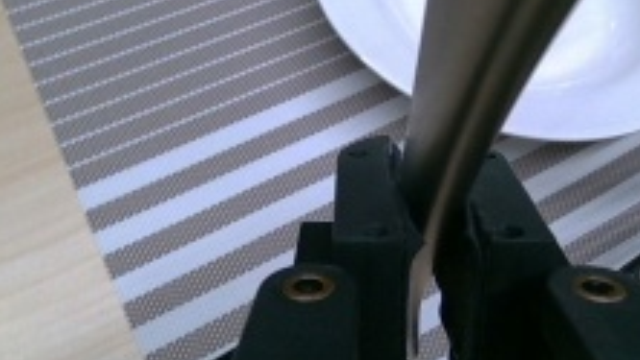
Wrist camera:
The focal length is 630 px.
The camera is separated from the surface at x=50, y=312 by 0.248 metres.
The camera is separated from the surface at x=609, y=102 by 0.267 metres.
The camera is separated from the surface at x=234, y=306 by 0.250 metres.
